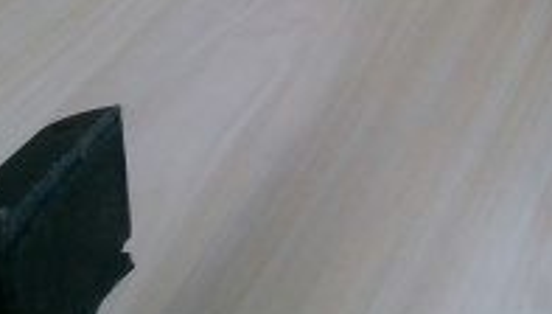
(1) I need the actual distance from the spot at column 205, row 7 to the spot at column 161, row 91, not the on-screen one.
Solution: I get 4.8 centimeters.
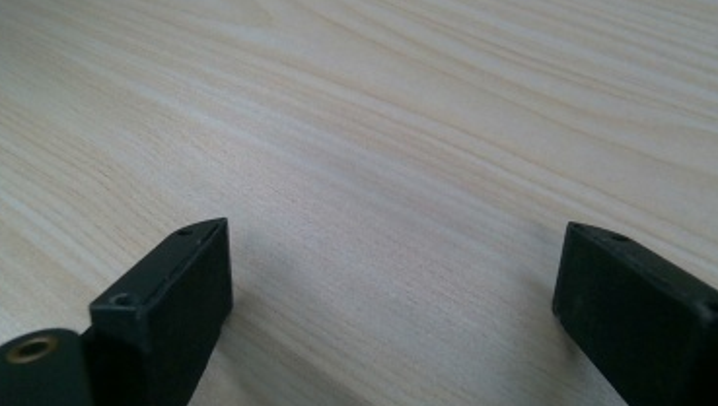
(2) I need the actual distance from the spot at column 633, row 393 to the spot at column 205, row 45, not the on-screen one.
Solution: I get 15.3 centimeters.
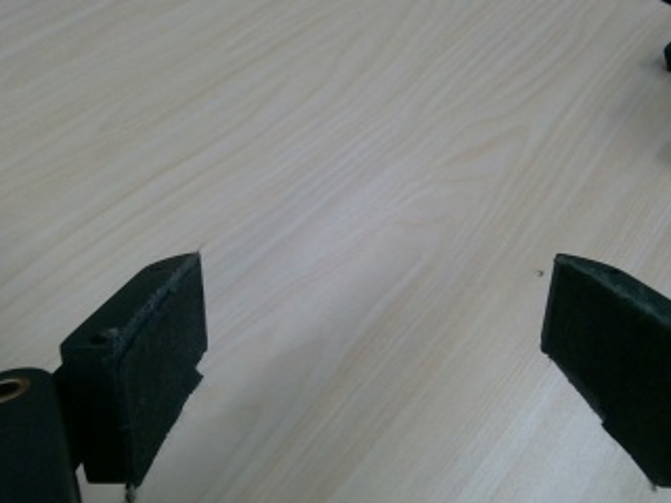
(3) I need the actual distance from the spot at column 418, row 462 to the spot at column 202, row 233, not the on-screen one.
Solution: I get 15.4 centimeters.
